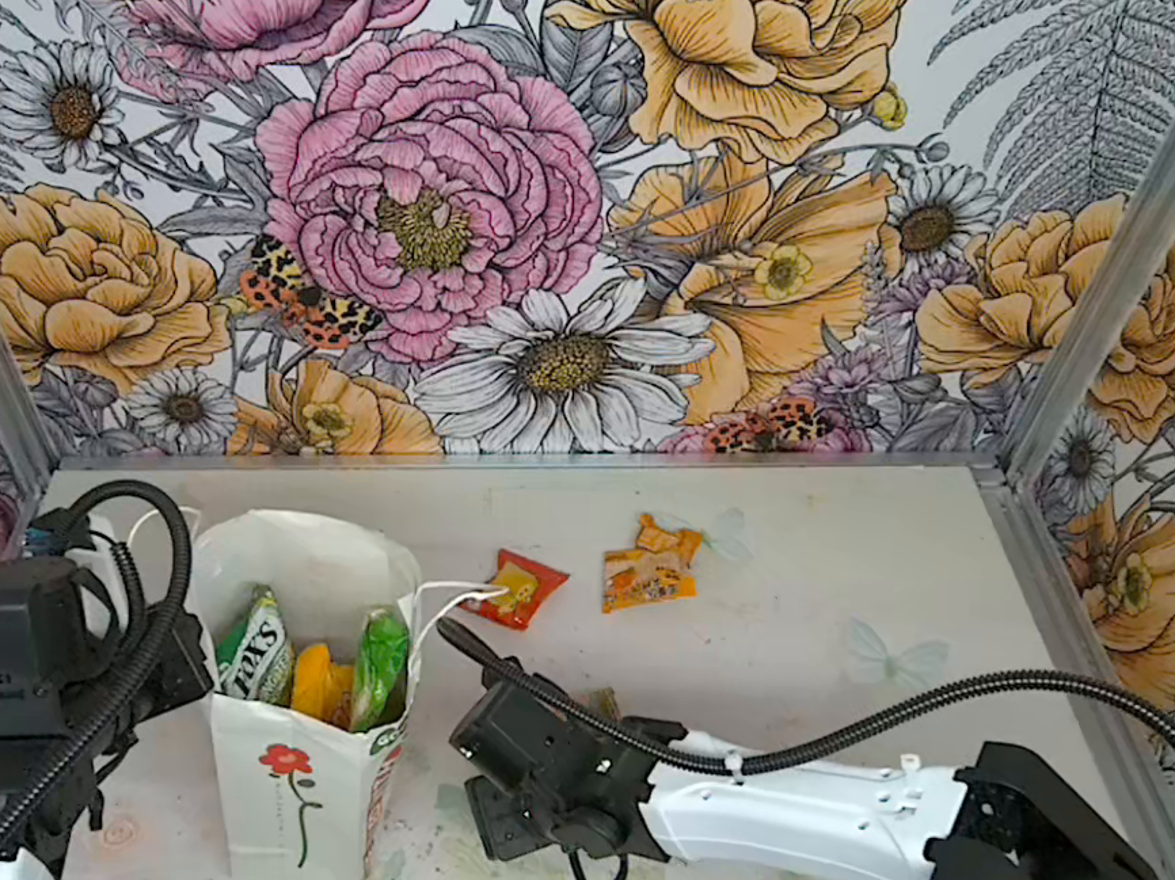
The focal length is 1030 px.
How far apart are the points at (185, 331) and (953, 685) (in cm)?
88.3
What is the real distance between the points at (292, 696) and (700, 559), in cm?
49.9
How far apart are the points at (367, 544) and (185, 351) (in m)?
0.458
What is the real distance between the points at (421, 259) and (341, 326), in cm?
12.5
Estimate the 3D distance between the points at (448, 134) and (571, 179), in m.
0.127
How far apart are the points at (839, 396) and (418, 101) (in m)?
0.597
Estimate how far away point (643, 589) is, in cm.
108.1
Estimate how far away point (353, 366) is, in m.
1.159
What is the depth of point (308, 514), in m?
0.815
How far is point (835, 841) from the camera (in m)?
0.529
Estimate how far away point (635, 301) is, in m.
1.098
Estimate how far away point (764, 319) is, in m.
1.124
